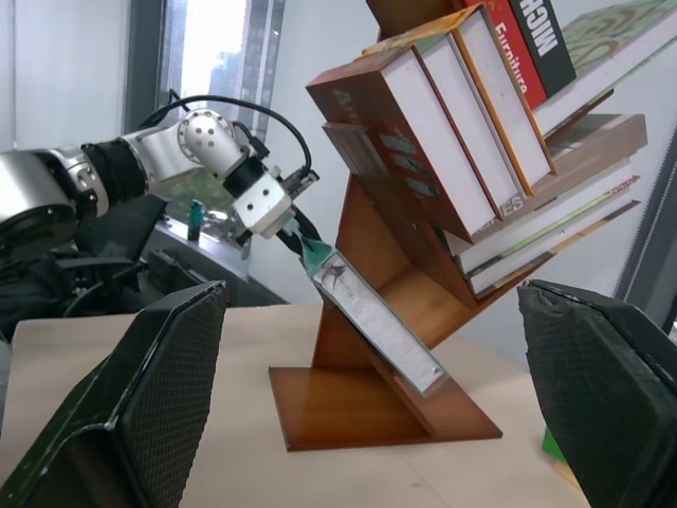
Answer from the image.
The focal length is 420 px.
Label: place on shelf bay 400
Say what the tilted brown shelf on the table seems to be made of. Wood
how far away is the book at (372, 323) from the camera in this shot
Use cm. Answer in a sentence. The camera is separated from the book at (372, 323) by 38.1 centimeters.
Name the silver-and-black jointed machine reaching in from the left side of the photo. A robot arm
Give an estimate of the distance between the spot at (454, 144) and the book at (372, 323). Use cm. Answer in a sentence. Taking depth into account, the spot at (454, 144) and the book at (372, 323) are 17.0 centimeters apart.
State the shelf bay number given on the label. The label gives shelf bay 400.
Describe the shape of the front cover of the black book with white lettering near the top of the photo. Rectangular
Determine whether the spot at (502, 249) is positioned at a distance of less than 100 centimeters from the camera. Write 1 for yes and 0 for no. 1
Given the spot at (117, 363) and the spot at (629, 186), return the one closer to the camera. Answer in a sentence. Looking at the spot at (117, 363) and the spot at (629, 186), what sits nearer the lens is the spot at (117, 363).
